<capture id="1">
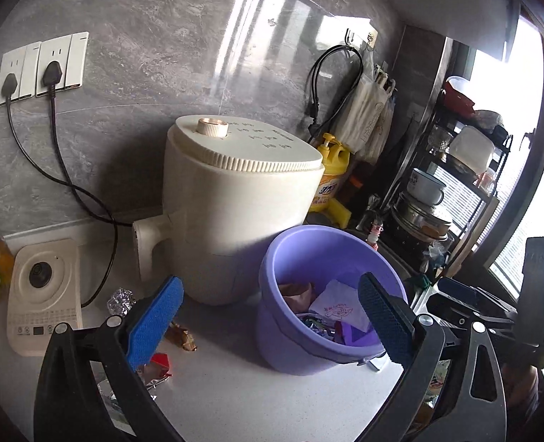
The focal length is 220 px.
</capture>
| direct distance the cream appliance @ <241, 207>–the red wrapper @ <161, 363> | 24 centimeters. |
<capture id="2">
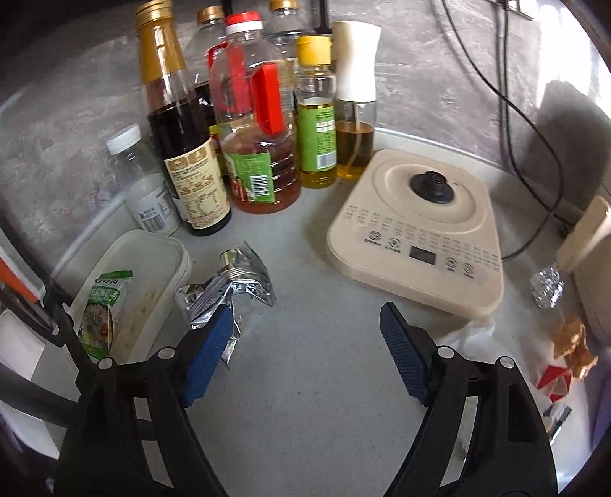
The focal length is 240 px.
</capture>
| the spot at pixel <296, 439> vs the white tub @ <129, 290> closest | The spot at pixel <296, 439>. |
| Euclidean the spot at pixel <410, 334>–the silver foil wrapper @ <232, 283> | 12 centimeters. |
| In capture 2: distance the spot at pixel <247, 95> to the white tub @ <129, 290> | 21 centimeters. |
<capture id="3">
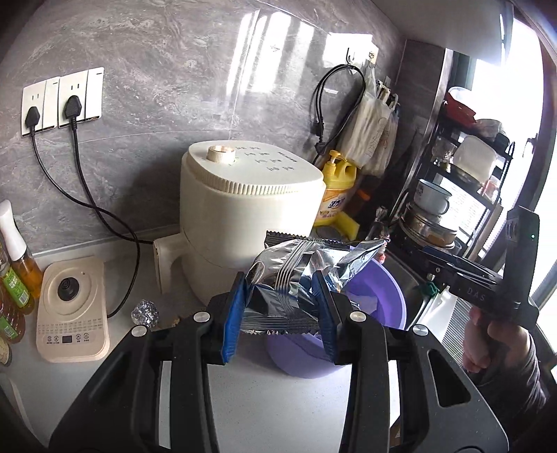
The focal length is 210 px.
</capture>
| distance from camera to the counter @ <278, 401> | 24 centimeters. |
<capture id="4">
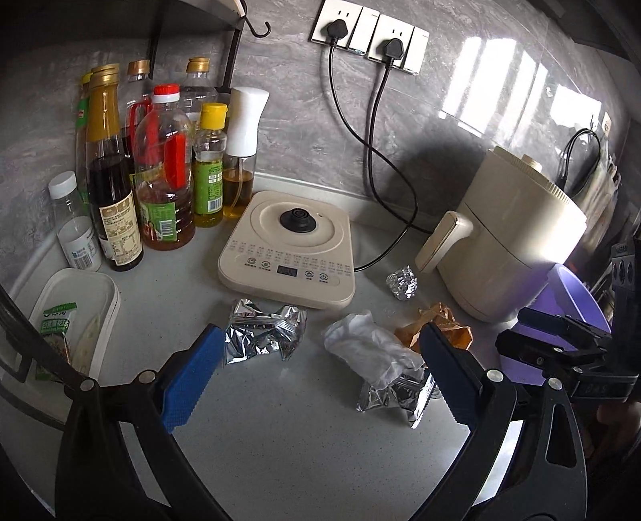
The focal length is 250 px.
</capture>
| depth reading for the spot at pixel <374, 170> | 42 centimeters. |
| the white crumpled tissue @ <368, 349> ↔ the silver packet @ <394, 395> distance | 5 centimeters. |
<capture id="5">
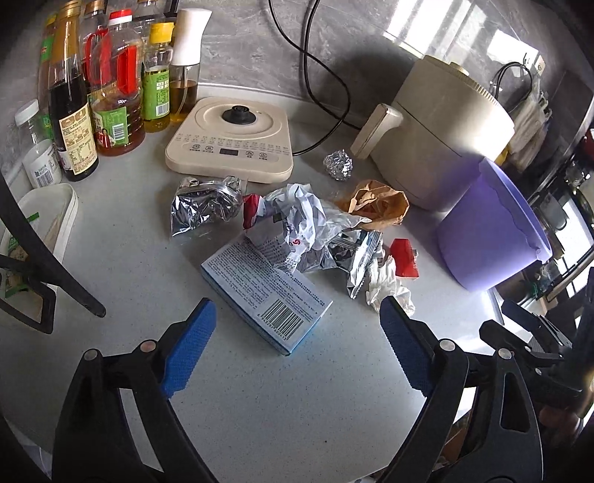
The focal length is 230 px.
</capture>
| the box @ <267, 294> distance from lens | 18 centimeters. |
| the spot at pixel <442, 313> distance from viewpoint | 26 centimeters. |
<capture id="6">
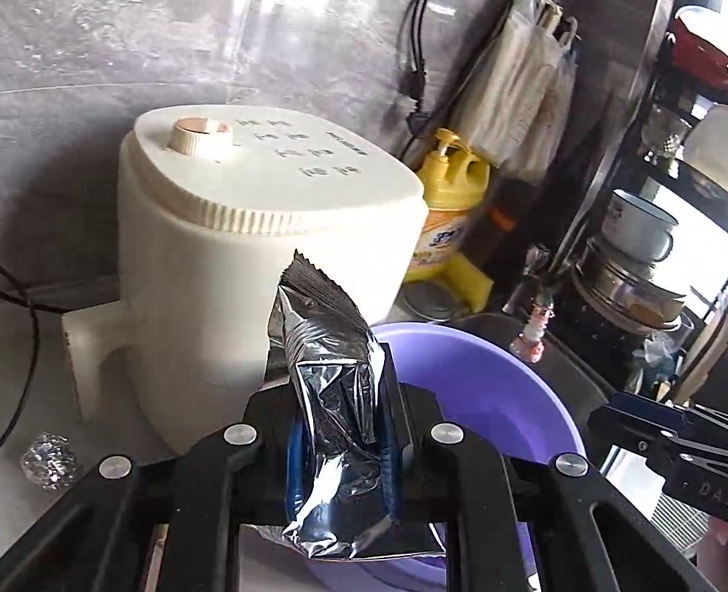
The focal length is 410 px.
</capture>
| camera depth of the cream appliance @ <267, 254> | 20 centimeters. |
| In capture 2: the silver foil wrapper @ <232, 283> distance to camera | 16 centimeters. |
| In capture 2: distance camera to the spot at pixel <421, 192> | 23 centimeters. |
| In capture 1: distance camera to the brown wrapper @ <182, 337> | 25 centimeters. |
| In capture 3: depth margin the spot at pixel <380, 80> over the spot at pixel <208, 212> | 30 centimeters. |
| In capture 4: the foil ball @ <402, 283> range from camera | 32 centimeters. |
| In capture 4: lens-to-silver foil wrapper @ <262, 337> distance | 22 centimeters. |
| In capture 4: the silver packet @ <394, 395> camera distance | 19 centimeters. |
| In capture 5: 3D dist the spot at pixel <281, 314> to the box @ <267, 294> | 2 centimeters. |
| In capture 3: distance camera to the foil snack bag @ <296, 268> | 12 centimeters. |
